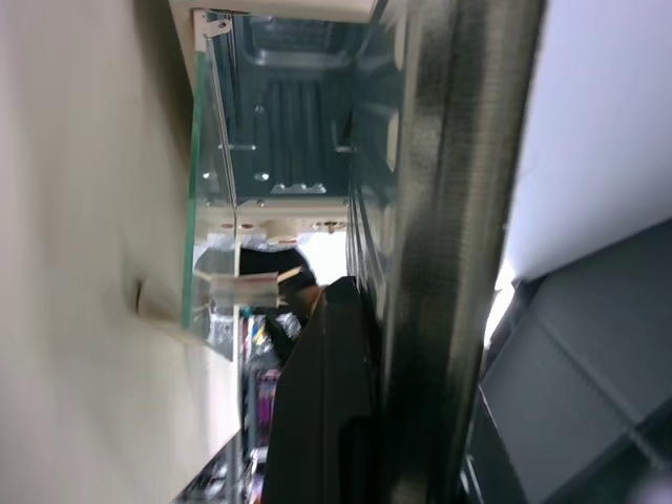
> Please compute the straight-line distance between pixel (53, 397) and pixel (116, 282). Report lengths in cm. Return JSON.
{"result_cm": 5.0}
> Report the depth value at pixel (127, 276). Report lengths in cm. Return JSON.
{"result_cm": 16.7}
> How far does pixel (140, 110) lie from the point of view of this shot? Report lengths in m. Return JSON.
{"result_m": 0.200}
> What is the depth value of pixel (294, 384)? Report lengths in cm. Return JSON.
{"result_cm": 6.5}
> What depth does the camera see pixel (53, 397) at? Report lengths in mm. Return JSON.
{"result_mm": 119}
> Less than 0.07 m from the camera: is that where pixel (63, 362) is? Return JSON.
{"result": false}
